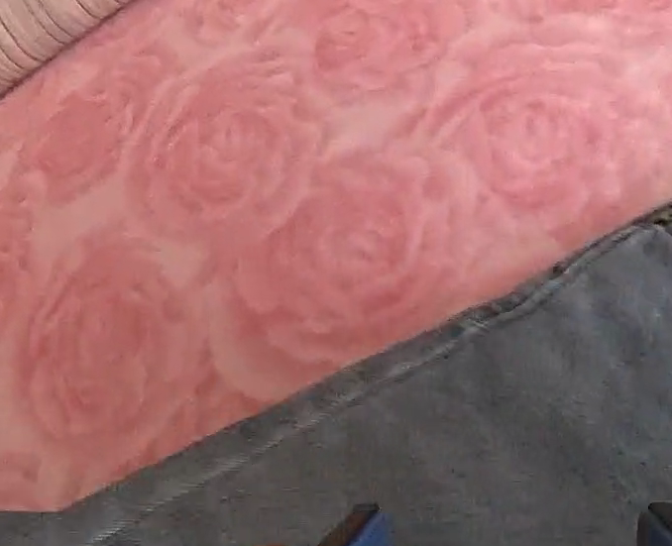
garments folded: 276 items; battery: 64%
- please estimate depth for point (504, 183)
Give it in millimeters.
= 311
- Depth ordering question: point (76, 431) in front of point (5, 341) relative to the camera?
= yes
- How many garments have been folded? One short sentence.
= 276 garments have been folded.
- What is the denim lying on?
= Pink rose-patterned fabric
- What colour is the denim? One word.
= Grey
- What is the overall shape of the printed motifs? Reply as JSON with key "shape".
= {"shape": "round"}
